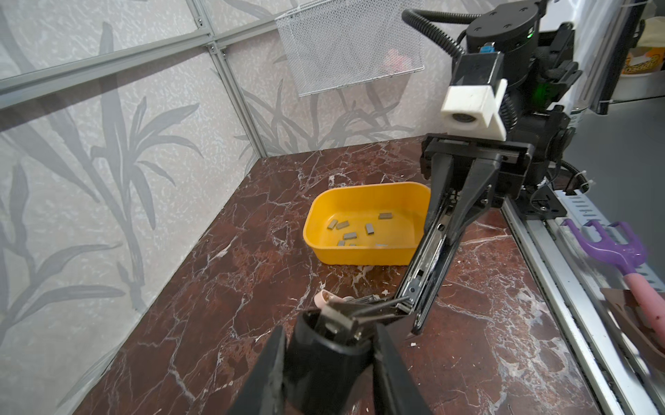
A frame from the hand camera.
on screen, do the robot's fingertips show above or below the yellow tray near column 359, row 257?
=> In the photo, the robot's fingertips are below the yellow tray near column 359, row 257.
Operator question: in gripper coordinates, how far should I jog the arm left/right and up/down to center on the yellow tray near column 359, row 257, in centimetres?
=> In the end effector's frame, pointing the fingers straight at the yellow tray near column 359, row 257 calls for a shift of 5.3 cm to the right and 16.9 cm down.
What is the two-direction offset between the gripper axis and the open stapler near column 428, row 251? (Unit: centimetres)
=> The alignment correction needed for the open stapler near column 428, row 251 in the tool frame is 9.1 cm to the right and 4.4 cm down.
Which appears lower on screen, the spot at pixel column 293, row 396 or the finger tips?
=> The spot at pixel column 293, row 396 is lower in the camera image.
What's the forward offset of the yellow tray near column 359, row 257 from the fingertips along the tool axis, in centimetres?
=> Counting only the direction the gripper points, the yellow tray near column 359, row 257 is ahead of the jaw tips by 26.5 cm.
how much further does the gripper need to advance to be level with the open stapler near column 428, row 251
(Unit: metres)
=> In the pointing direction, the distance still to close between the jaws and the open stapler near column 428, row 251 is 0.112 m.
